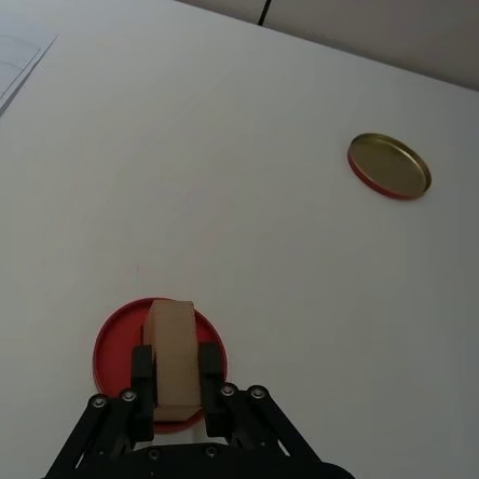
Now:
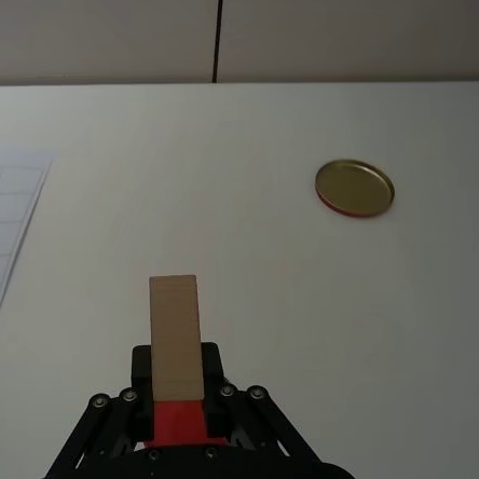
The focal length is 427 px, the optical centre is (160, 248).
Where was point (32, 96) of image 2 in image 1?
out of view
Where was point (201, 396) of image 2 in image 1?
moved
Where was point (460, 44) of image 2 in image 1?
out of view
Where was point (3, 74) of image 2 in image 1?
out of view
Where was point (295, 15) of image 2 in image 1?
out of view
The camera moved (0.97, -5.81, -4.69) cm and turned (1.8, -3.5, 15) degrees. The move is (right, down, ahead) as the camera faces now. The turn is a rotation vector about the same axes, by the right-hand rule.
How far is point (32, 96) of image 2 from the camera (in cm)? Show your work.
Same point in image 1: out of view, so can't triangulate
Depth by eye ≈ 41.9 cm
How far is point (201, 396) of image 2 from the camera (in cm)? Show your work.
Same point in image 1: it moved, so can't triangulate
Depth by eye ≈ 15.3 cm
